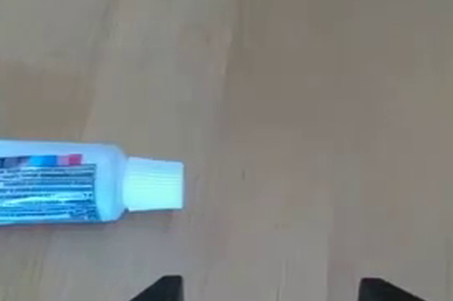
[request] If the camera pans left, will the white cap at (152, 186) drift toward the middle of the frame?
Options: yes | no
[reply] yes
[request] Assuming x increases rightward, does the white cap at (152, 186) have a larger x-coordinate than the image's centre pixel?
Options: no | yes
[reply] no
